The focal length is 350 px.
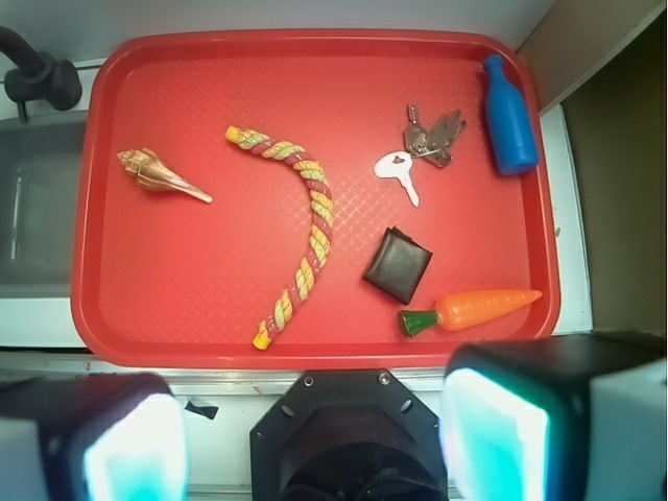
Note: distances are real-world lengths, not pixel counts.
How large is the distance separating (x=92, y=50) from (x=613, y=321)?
0.54 metres

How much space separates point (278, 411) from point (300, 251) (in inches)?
5.13

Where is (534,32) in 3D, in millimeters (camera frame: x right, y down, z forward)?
(200, -204, 292)

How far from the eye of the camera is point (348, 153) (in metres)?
0.30

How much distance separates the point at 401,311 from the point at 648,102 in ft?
0.81

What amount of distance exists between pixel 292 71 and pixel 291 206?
12.7 centimetres

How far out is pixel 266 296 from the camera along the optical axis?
0.950 feet

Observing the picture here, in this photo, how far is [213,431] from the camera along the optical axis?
28.1cm

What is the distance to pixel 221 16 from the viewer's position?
0.954 ft

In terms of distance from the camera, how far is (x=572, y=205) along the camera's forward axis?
0.996ft

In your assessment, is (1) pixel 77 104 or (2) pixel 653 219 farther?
(1) pixel 77 104

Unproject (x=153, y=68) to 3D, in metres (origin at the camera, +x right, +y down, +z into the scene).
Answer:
(-0.153, -0.176, 0.311)

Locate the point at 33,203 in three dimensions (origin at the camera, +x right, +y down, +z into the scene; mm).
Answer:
(-265, -49, 302)

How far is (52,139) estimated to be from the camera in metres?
0.31

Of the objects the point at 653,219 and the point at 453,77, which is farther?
the point at 453,77

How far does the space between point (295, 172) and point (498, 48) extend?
8.73 inches

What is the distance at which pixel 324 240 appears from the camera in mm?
287

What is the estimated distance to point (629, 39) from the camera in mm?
198

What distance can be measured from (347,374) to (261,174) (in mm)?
182

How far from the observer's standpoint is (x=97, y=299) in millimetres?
289
